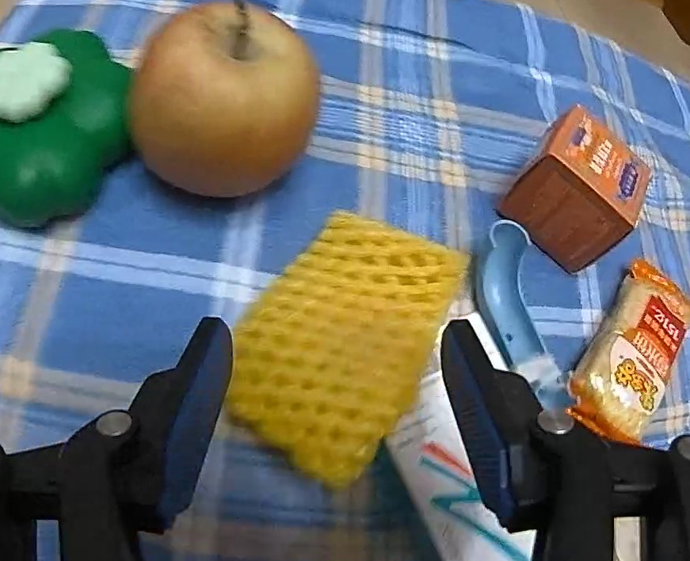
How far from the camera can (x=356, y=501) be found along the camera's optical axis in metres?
0.146

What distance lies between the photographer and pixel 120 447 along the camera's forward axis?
0.238 feet

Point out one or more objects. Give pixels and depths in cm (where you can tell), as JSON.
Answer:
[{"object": "apple", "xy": [224, 101], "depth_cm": 13.6}, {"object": "green flower-shaped container", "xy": [32, 127], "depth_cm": 14.2}, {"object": "yellow foam fruit net", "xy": [343, 368]}]

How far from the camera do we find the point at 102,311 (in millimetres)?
151

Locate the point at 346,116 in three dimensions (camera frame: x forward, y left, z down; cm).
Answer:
(21.1, -0.1, -7.3)

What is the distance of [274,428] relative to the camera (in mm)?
131

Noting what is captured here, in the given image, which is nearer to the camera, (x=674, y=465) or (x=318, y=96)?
(x=674, y=465)

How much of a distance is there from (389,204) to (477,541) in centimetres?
13.1

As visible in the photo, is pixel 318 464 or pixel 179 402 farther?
pixel 318 464

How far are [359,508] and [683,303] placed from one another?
169mm

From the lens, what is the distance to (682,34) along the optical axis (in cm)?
166.6

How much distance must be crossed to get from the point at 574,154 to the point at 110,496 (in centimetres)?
18.4

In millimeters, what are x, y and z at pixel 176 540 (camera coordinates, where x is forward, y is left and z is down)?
(128, 50, 81)

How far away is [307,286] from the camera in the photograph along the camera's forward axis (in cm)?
15.0

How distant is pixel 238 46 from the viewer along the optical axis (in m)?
0.140

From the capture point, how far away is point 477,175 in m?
0.213

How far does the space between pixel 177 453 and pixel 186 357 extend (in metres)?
0.026

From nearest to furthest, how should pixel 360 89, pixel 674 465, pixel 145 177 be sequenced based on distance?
pixel 674 465 → pixel 145 177 → pixel 360 89
